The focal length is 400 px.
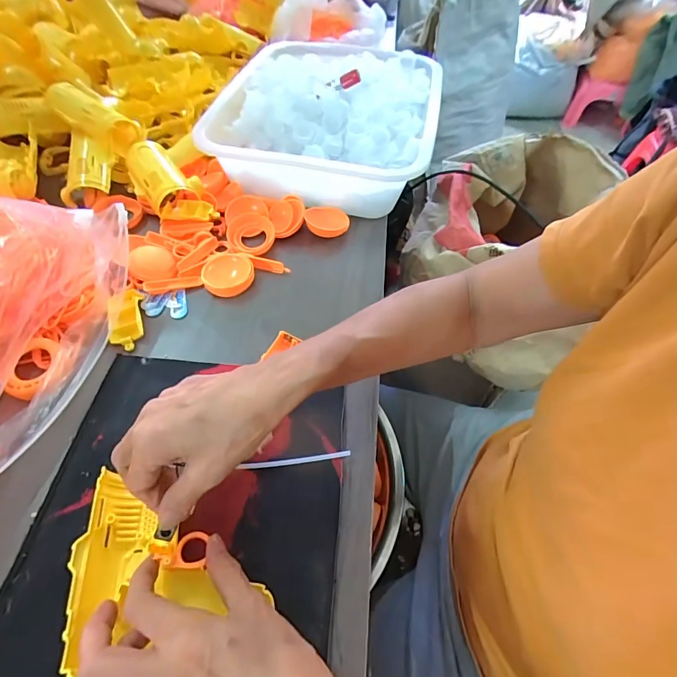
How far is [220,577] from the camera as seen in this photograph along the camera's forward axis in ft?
0.844

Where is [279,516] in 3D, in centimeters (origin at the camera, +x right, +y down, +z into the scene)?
(-4.6, 13.9, 31.4)

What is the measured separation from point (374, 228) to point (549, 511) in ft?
1.305

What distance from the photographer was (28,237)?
0.385 m

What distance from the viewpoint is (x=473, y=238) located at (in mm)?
552

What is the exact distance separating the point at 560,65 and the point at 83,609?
2.967m

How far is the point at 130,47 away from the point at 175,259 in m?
0.510

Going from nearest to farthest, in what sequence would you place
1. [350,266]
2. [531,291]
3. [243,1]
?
[531,291], [350,266], [243,1]

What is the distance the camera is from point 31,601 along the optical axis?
0.275 m

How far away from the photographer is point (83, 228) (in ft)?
1.262

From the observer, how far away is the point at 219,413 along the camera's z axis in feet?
0.765

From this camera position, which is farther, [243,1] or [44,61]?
[243,1]

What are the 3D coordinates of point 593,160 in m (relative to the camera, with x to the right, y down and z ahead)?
(0.423, -0.294, 0.663)

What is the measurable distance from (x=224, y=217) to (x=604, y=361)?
45.1 cm

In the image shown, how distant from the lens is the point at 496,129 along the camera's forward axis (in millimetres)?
1315

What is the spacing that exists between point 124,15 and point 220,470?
2.923 ft

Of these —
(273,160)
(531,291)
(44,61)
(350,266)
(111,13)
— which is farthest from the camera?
(111,13)

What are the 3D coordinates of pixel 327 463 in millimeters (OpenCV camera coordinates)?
(-9, 105, 335)

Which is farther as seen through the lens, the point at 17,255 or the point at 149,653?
the point at 17,255

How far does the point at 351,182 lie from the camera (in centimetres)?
46.6

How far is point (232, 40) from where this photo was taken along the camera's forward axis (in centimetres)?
79.2

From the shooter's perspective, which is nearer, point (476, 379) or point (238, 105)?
point (238, 105)

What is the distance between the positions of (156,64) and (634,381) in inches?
31.48
